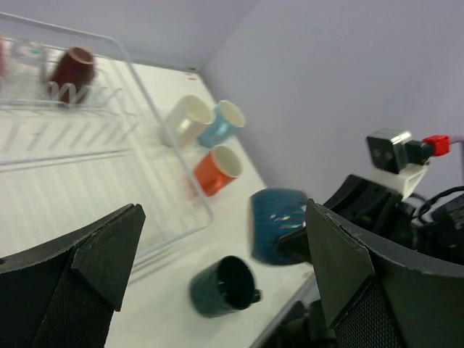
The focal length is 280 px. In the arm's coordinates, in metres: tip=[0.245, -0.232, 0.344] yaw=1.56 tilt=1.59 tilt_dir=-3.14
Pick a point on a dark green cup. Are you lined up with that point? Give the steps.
Dark green cup: at (213, 283)
Going straight down, the gripper lands at: (61, 345)
Offset right in the picture ≈ 0.172 m
Offset up in the picture ≈ 0.097 m
Picture right, in the arm's axes = (cos(yaw), sin(yaw)) = (cos(1.56), sin(1.56)) = (0.011, 1.000)
Picture up, in the arm's axes = (-sin(yaw), cos(yaw)) = (-1.000, 0.011)
Move = offset right · picture right + offset up · picture up = 0.172 · (0.011, 1.000) + 0.097 · (-1.000, 0.011) = (-0.095, 0.173) m
Target = tip + move = (0.245, -0.232) + (-0.095, 0.173) = (0.150, -0.059) m
Distance to move = √((-0.095)² + 0.173²) = 0.197 m
Lined up (within 0.02 m)? 0.197 ≥ 0.02, so no
